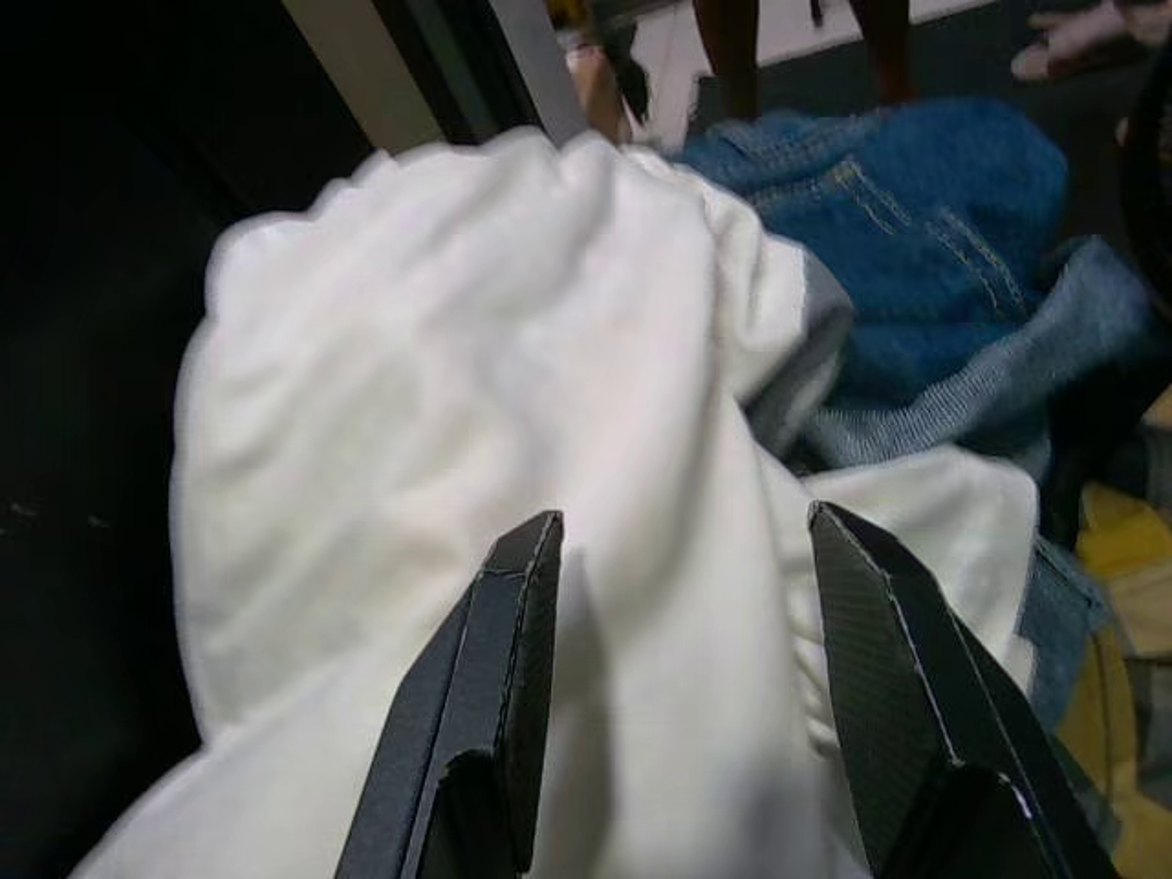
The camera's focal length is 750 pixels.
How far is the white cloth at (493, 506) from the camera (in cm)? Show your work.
Real size ≈ 19.6 cm
Edge pixels: (174, 506), (1033, 506)
Size in the image = 1033 - 174 = 859 px
Depth = focal length * real size / size in the image = 750 * 19.6 / 859 = 17.1 cm
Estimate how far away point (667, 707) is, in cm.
11.6
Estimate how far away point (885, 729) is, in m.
0.082
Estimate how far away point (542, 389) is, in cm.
15.2
